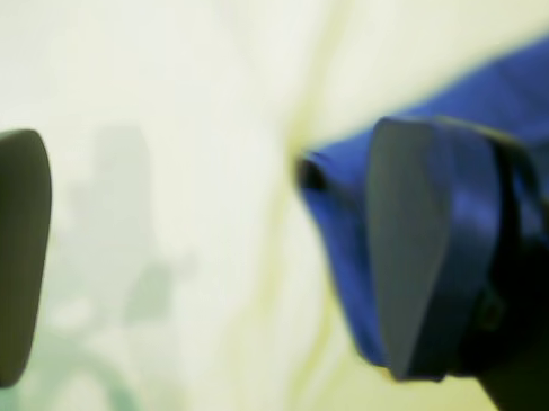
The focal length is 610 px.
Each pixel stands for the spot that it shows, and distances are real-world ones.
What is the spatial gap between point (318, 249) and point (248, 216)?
0.04 metres

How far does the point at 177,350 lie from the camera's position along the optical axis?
1.006ft

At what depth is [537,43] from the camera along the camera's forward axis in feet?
1.14

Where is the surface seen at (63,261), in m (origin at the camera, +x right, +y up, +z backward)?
(-0.106, -0.028, -0.299)

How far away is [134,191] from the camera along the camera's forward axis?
30.6 cm

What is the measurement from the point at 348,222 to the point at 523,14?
0.15 metres

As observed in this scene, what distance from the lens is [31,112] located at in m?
0.30

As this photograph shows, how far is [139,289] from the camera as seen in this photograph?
30.4 centimetres

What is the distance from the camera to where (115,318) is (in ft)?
0.99

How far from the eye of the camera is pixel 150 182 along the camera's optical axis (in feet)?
1.01

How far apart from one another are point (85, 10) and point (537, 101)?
24.5cm

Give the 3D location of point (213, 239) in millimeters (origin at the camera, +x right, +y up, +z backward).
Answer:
(-32, -17, -311)

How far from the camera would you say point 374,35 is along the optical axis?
1.079ft

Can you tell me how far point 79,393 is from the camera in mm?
299

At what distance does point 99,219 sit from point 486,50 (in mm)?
224

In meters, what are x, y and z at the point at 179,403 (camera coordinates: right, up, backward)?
(-0.049, -0.100, -0.306)

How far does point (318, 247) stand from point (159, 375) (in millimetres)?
104

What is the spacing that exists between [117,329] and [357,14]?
0.20m
